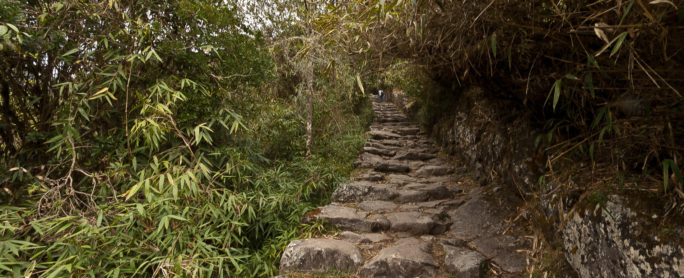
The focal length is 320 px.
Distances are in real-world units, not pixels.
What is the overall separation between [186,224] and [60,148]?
1.07 meters

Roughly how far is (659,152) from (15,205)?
421 centimetres

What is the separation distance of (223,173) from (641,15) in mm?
2921

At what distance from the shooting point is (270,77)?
353 cm

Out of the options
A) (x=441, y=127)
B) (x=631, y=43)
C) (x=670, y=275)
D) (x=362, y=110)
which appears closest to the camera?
(x=631, y=43)

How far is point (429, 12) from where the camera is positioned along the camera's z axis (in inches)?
79.3

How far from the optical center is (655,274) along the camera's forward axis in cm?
138

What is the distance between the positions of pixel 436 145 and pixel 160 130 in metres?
4.83

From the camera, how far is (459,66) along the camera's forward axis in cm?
269

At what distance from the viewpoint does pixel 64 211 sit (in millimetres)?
2311

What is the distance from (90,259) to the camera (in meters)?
2.17

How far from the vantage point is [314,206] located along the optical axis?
365 centimetres

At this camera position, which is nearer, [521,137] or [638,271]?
[638,271]

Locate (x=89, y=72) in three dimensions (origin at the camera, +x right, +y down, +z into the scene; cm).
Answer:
(-227, -60, 286)

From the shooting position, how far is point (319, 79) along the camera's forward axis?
5.43 meters

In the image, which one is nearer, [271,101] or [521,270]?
[521,270]

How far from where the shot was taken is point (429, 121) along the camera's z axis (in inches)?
265

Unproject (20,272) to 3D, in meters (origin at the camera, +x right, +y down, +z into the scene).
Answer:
(-2.00, 0.83, 1.98)

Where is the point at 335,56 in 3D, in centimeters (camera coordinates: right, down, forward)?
(-9, -123, 477)

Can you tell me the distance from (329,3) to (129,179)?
2811mm

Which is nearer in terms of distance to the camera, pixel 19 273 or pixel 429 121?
pixel 19 273

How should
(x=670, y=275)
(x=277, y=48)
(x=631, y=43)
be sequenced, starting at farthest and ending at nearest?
(x=277, y=48) → (x=670, y=275) → (x=631, y=43)

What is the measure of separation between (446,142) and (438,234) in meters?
2.86
